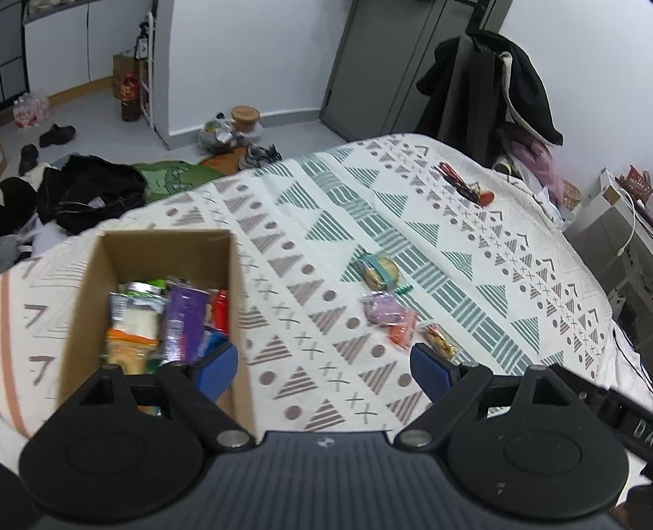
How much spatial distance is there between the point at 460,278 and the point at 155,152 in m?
1.38

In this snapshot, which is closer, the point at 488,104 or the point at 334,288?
the point at 334,288

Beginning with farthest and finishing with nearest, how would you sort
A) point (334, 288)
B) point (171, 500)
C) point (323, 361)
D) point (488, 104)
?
1. point (488, 104)
2. point (334, 288)
3. point (323, 361)
4. point (171, 500)

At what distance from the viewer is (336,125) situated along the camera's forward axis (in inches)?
66.92

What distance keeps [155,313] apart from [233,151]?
1.20 meters

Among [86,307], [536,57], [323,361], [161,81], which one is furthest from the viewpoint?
[161,81]

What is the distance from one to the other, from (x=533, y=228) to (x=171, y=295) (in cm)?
76.4

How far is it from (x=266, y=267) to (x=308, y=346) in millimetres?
123

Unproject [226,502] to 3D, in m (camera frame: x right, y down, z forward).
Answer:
(-0.017, 0.040, 0.040)

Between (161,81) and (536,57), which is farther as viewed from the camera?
(161,81)

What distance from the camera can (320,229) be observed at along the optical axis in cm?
47.9

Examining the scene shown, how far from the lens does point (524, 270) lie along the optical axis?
53.3cm

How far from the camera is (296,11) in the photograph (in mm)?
1103

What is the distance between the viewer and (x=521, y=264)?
21.38 inches

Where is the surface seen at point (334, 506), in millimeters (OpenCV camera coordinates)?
(1, 40, 41)

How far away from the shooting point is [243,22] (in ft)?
3.32

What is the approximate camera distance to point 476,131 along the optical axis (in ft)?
2.40

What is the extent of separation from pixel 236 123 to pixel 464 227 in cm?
114.1

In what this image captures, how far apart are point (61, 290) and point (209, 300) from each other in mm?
211

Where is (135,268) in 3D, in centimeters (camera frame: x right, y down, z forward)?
(-21.8, 0.3, 30.9)

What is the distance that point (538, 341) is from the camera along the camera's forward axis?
1.361ft

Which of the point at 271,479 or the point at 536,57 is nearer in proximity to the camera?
the point at 271,479

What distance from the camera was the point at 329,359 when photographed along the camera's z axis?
340mm
